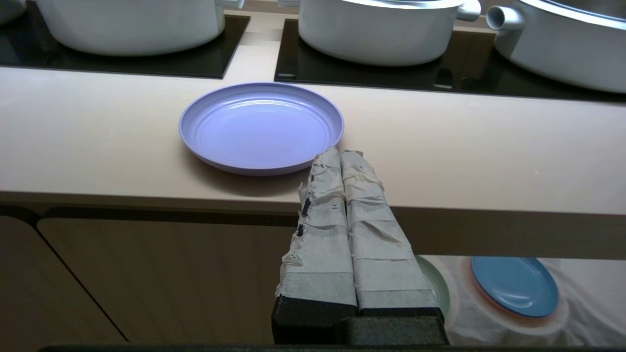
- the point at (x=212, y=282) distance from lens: 42 centimeters
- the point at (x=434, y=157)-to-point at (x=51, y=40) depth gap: 18 centimeters
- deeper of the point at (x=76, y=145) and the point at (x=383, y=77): the point at (x=383, y=77)
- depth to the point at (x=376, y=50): 56 centimeters
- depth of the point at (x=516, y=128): 47 centimeters
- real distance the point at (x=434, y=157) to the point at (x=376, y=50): 26 centimeters
